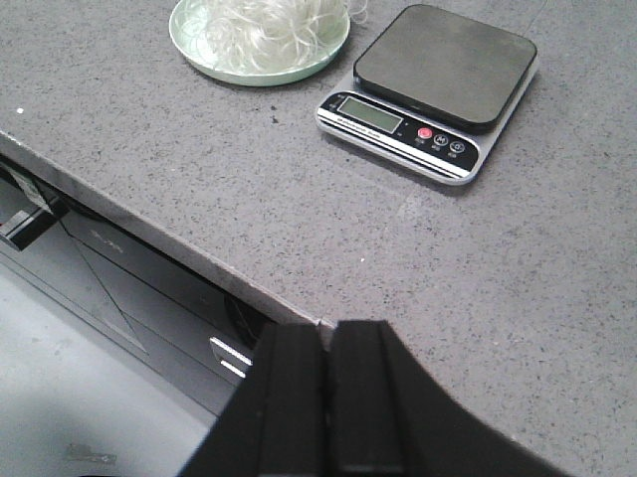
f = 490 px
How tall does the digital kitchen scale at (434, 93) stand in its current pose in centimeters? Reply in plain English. It's 3.8 cm tall.
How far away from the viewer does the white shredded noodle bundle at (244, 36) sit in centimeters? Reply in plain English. Estimated at 45.5 cm.
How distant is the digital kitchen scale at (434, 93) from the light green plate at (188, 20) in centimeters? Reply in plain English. Looks like 27.5 cm.
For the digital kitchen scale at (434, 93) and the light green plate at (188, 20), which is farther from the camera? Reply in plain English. My answer is the light green plate.
